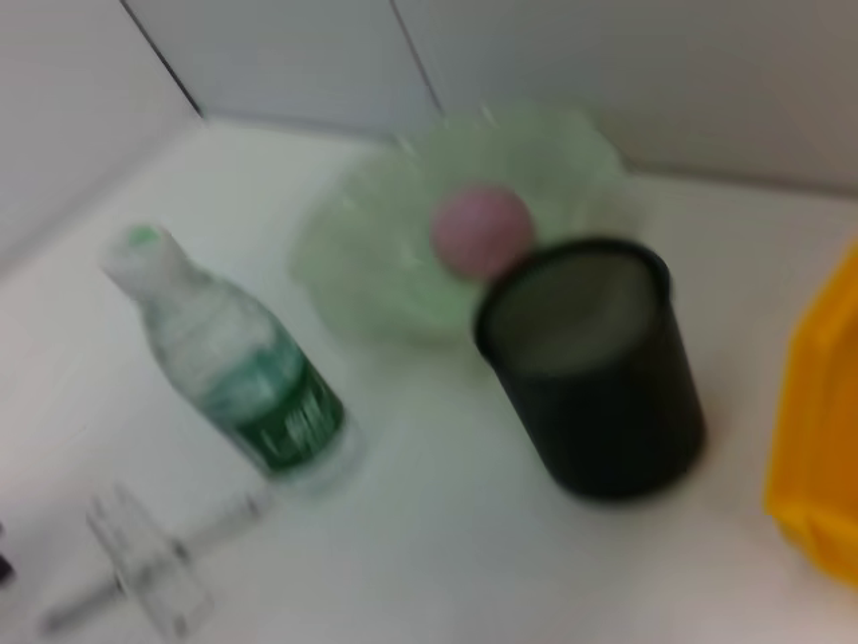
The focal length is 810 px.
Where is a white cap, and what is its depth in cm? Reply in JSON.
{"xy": [144, 260], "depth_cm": 35.0}
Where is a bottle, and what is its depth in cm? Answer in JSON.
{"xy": [221, 348], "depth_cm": 37.9}
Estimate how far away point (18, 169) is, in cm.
81.9
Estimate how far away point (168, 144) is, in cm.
83.3
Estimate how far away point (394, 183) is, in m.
0.58
